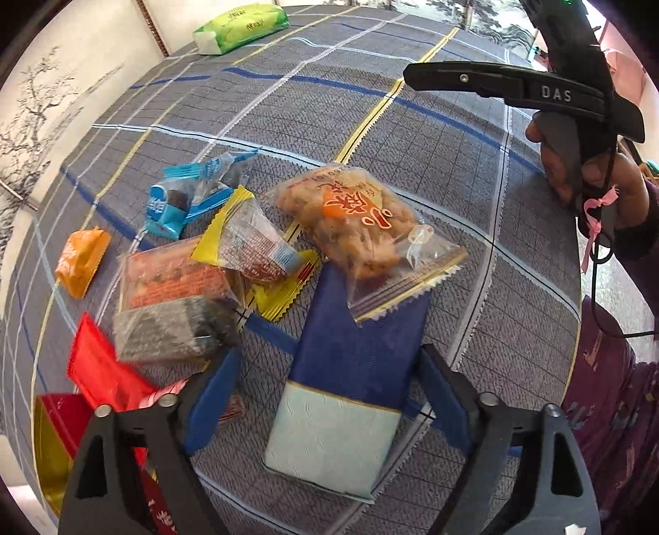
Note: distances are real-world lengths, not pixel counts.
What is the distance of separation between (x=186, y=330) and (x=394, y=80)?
0.814ft

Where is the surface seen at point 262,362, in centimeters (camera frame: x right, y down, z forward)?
(-3.1, 3.9, 11.3)

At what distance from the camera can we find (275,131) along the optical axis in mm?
158

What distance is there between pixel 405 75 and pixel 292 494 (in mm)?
231

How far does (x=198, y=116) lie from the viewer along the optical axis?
179 mm

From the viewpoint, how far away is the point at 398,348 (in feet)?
0.31

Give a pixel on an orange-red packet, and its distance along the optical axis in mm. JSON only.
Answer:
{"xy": [173, 280], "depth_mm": 110}

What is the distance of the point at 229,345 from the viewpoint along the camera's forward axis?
0.355 ft

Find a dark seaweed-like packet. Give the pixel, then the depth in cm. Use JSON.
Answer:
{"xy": [173, 329], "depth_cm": 8.4}

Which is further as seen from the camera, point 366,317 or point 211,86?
point 211,86

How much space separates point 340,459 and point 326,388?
32mm

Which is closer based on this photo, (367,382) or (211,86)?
(367,382)

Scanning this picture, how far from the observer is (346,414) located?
88 millimetres

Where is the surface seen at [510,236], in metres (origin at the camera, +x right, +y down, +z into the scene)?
(0.110, -0.026, 0.121)

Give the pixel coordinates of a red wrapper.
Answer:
(103, 371)

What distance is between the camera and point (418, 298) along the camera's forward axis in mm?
99

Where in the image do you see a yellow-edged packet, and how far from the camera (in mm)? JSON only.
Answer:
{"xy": [251, 247], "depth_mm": 99}

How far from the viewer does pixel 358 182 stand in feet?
0.38

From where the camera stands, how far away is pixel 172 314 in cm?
8.7

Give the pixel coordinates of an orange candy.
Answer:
(82, 259)

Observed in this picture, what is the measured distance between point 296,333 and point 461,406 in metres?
0.08
